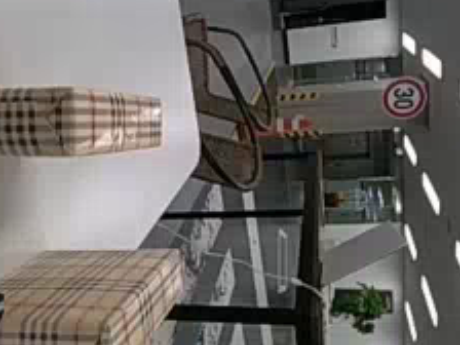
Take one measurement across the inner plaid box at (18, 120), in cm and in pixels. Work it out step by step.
True size ≈ 3.2 cm
Opposite edges: (18, 87), (18, 155)
Size in the image = 155 - 87 = 68 px
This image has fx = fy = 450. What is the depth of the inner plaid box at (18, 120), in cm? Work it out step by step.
Distance from the camera = focal length · true size / size in the image = 450 · 3.2 / 68 = 21.2 cm
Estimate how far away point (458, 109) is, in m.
5.95
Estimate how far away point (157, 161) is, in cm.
55.0
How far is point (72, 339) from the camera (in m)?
0.20
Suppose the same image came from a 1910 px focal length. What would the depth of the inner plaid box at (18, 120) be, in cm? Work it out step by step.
Distance from the camera = focal length · true size / size in the image = 1910 · 3.2 / 68 = 89.9 cm
